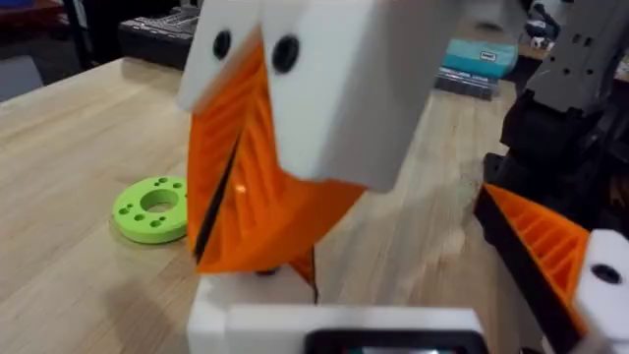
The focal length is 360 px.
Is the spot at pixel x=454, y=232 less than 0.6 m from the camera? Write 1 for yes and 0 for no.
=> 1
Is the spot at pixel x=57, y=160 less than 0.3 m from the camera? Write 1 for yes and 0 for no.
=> 0
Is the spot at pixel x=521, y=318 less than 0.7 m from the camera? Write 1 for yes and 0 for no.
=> 1
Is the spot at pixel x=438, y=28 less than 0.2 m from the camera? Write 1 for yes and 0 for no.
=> 1
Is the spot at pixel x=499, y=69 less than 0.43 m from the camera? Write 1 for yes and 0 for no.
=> 0
